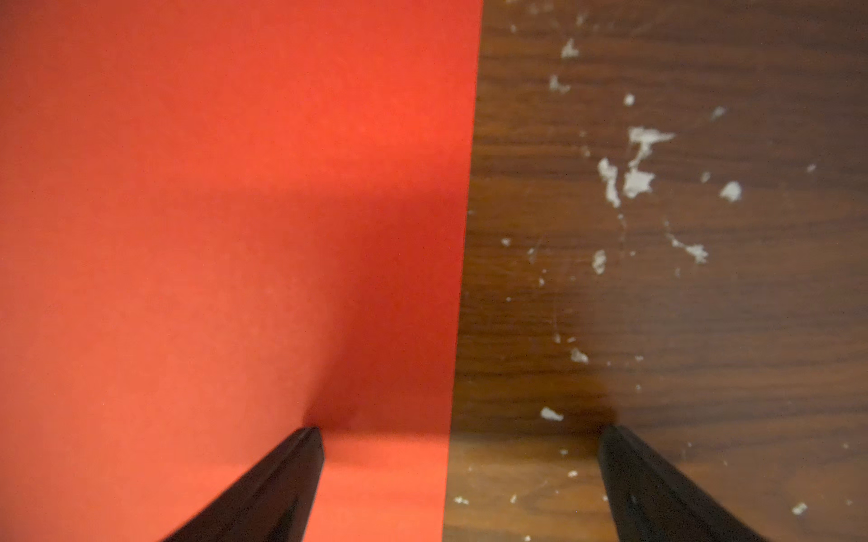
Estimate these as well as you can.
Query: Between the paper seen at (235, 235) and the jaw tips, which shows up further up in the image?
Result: In the image, the paper seen at (235, 235) appears further up.
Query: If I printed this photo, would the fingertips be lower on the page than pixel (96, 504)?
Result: No.
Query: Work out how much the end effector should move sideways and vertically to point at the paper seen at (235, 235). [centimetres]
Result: Translate 5.5 centimetres left and 6.1 centimetres up.
